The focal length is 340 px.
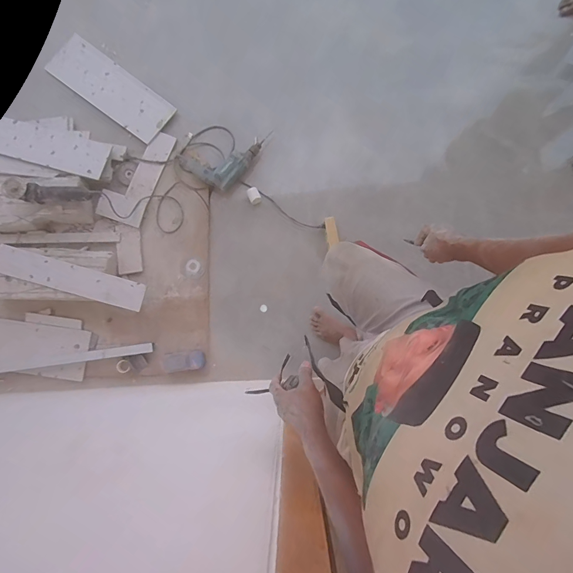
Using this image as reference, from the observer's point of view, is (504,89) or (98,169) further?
(504,89)

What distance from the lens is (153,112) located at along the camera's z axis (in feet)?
4.733

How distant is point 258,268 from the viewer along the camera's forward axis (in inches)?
52.72

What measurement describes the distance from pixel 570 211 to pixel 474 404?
64.58 inches

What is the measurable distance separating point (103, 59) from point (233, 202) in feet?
2.816

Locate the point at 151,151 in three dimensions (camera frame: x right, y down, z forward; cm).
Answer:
(-57.1, -56.8, 143.7)

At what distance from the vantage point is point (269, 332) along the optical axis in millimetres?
1364

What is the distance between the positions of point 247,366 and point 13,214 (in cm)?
106.5

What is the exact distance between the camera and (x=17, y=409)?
0.942 meters

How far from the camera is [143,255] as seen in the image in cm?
138.5

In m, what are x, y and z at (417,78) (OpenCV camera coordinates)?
(0.626, -0.992, 1.624)

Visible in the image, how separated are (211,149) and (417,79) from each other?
104.3cm

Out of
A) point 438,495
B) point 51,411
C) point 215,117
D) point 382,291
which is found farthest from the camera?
point 215,117

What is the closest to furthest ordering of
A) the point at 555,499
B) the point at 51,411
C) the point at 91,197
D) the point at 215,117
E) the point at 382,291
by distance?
the point at 555,499 < the point at 382,291 < the point at 51,411 < the point at 91,197 < the point at 215,117

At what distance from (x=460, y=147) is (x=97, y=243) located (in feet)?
5.153

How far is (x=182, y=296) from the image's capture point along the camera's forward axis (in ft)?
4.539

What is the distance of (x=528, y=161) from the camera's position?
1426 mm

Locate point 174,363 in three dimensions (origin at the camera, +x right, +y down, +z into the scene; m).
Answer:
(-0.442, 0.301, 1.340)

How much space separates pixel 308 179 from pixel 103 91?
948mm

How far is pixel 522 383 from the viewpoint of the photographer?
18.7 cm

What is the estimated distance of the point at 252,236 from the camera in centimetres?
134.0

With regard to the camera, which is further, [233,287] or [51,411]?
[233,287]
